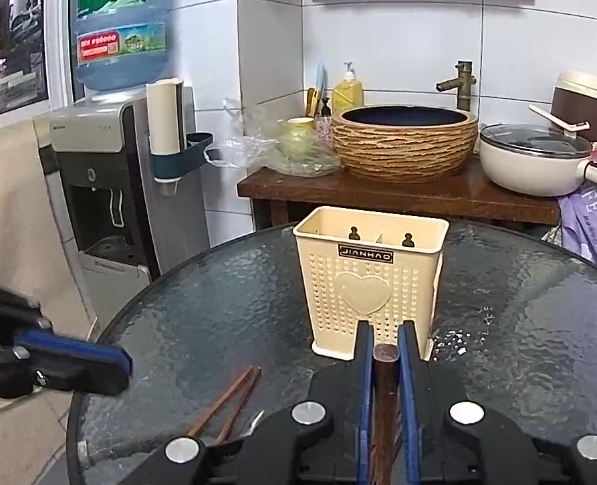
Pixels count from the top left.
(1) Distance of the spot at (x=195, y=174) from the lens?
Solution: Approximately 117.1 centimeters
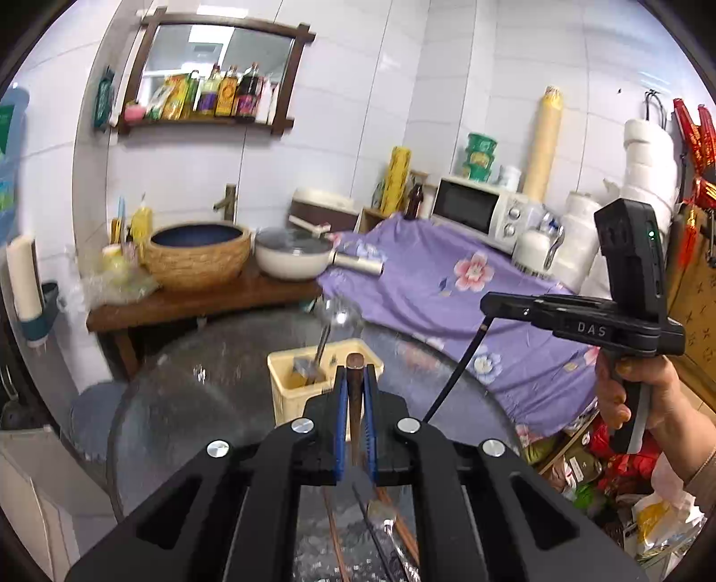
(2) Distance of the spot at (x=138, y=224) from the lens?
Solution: Approximately 75.6 centimeters
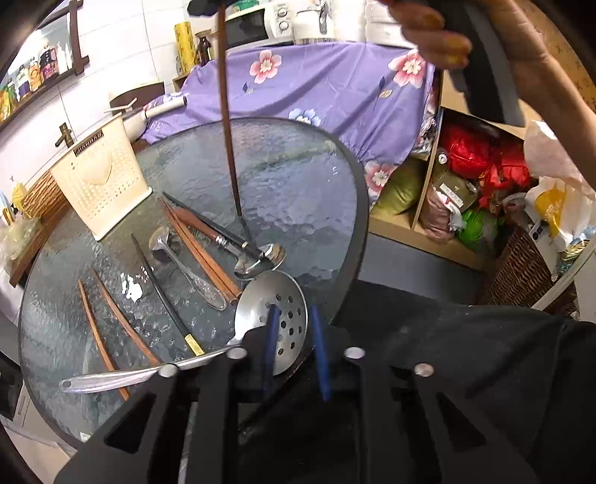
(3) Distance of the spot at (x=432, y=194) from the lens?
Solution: Approximately 83.5 centimeters
